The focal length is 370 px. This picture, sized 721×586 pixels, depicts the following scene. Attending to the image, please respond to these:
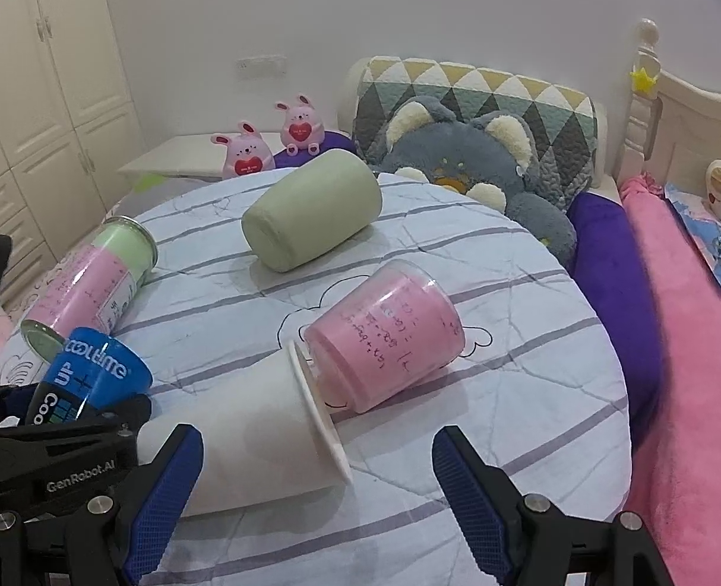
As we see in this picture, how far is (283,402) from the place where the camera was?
131mm

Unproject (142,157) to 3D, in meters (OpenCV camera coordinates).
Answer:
(-0.997, -0.679, 1.429)

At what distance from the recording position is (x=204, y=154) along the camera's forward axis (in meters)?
1.29

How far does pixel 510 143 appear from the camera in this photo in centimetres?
75.9

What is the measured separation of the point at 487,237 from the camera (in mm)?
330

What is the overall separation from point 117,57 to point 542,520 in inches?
90.70

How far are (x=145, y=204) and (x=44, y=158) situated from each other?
871mm

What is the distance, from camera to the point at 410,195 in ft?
1.30

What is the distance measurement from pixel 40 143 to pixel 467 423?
201.9 cm

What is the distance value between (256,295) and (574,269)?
60.2cm

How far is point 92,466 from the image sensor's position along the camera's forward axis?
0.10 metres

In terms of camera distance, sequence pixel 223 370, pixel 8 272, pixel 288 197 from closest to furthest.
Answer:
1. pixel 223 370
2. pixel 288 197
3. pixel 8 272

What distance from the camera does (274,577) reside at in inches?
5.06

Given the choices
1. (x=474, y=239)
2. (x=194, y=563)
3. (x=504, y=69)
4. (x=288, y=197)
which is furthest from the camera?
(x=504, y=69)

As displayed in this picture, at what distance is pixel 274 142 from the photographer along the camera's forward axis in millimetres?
1266

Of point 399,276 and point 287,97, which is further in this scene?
point 287,97

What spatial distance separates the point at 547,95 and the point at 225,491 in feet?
3.47

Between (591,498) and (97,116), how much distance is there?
87.26 inches

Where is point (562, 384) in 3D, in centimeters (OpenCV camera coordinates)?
(13.4, 5.5, 21.0)

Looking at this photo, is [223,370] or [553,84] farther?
[553,84]

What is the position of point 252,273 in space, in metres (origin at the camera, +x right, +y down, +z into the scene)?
(-0.091, -0.018, 0.304)

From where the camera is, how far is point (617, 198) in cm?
76.1

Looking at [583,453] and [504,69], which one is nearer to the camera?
[583,453]
